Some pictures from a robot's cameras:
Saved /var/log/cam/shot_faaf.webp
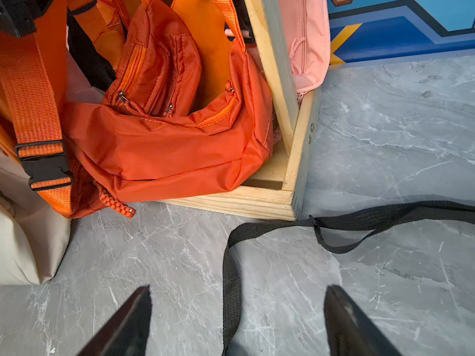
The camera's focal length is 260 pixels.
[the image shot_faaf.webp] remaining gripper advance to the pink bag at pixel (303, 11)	33 cm
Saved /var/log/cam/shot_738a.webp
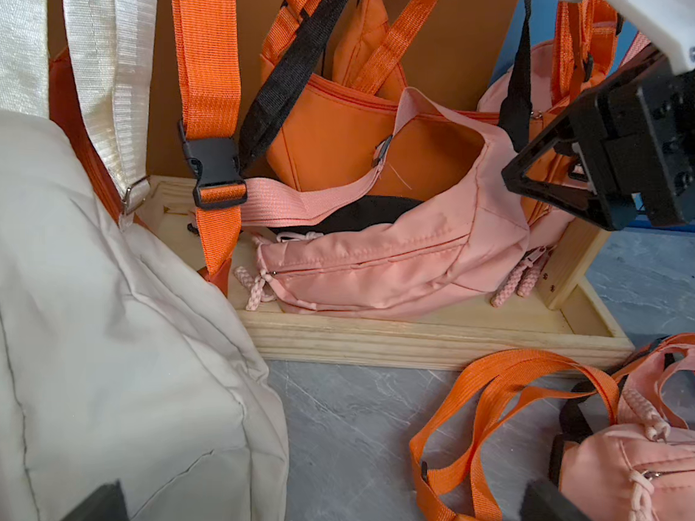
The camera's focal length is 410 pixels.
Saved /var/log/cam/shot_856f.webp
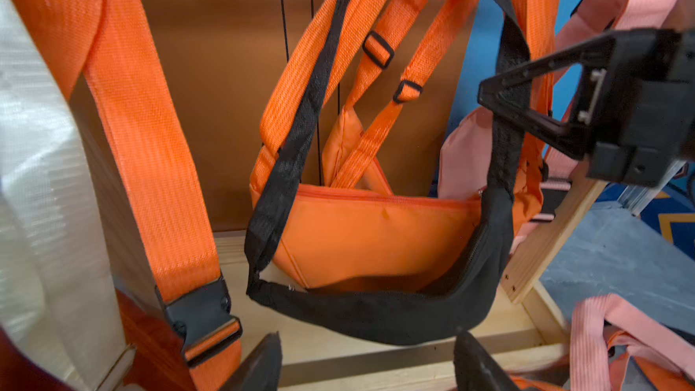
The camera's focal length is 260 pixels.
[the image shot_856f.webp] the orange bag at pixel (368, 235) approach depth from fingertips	18 cm
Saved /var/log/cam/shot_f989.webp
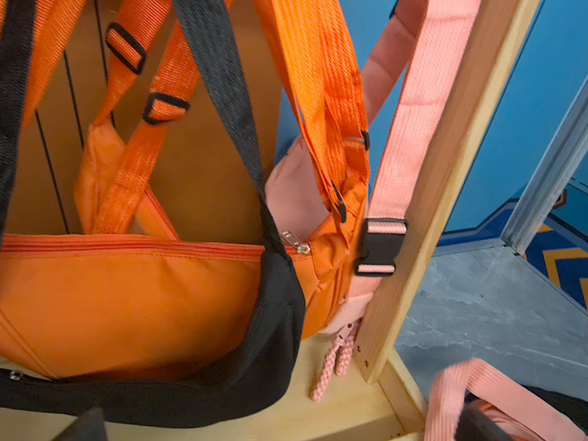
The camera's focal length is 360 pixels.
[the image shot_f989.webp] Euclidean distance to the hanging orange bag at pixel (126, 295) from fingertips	25 cm
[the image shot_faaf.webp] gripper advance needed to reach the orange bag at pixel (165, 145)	24 cm
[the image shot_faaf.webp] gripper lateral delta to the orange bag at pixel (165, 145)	left by 10 cm
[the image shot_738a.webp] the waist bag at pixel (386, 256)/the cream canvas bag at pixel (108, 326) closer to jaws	the cream canvas bag
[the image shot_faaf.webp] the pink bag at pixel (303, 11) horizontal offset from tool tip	right by 9 cm
